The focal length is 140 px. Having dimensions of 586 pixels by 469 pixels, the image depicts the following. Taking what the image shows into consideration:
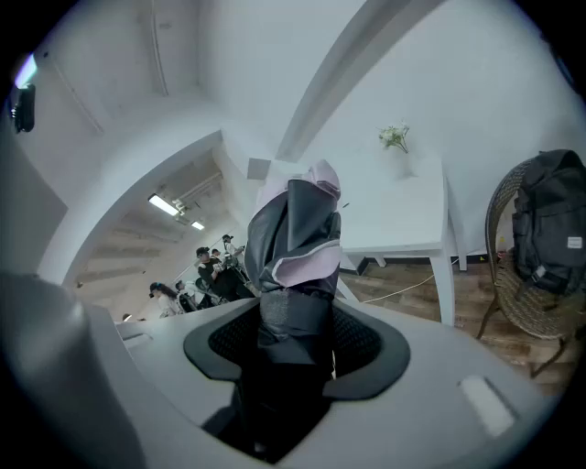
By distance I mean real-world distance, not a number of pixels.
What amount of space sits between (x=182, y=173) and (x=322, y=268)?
364.1 centimetres

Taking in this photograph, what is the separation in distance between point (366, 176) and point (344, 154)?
215mm

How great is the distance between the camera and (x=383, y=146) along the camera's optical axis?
0.50m

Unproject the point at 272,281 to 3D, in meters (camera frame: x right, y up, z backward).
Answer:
(-0.015, -0.034, -0.093)

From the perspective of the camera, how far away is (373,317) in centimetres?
7.0

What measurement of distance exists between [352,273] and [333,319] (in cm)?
160.1

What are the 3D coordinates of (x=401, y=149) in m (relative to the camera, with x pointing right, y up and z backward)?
(0.580, 0.450, -0.572)

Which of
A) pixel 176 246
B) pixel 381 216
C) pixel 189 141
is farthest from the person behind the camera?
pixel 176 246

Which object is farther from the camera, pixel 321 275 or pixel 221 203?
pixel 221 203

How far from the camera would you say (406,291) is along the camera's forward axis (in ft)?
2.76

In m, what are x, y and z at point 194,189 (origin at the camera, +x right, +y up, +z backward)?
(-2.381, 1.038, -2.798)

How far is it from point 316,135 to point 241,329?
1.15 meters

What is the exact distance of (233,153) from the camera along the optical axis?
1.31 metres

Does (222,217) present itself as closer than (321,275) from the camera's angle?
No

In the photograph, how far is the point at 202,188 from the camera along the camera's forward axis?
301.7cm

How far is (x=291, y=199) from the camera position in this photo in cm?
10.9

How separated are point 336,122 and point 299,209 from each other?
0.96 m

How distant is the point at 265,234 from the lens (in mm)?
105

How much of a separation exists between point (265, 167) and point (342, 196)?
0.80m

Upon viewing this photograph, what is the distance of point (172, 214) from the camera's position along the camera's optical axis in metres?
2.88

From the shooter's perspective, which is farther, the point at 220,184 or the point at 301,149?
the point at 220,184

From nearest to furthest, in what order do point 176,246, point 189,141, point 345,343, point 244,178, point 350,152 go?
point 345,343 → point 350,152 → point 189,141 → point 244,178 → point 176,246

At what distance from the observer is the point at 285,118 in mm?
786
